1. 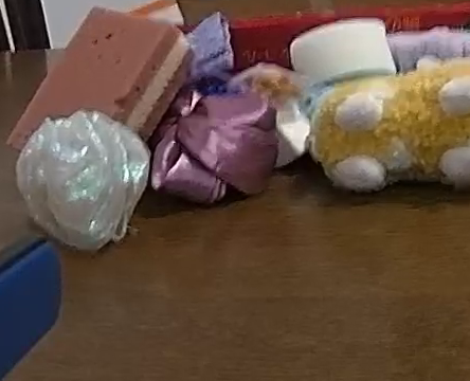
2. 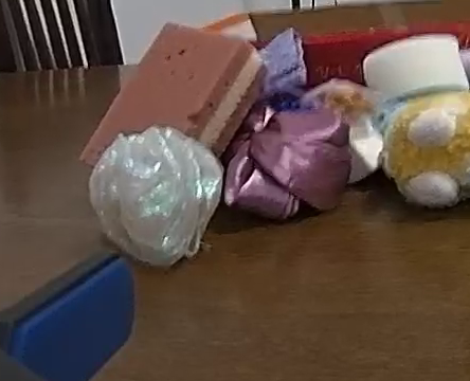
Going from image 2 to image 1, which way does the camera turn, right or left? Right.
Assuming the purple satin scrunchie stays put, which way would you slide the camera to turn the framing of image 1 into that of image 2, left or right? Left.
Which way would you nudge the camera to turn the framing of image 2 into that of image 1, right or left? Right.
